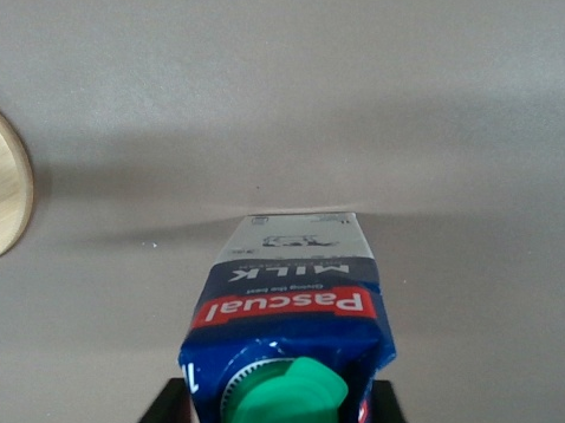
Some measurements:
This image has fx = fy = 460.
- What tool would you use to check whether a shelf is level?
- A spirit level
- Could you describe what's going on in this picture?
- A carton with a bright screw cap is seen from above, upside down in the view, against a plain grey-beige surface. Dark gripper tips show on either side of it at the bottom edge. Part of a round, light wooden object peeks in at the left.
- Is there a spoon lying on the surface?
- No, there's no spoon in view.
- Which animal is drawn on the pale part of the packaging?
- Cow
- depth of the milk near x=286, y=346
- 12.6 cm
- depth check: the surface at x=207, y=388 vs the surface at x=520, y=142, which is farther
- the surface at x=520, y=142
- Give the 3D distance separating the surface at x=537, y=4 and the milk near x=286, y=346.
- 27.1 cm
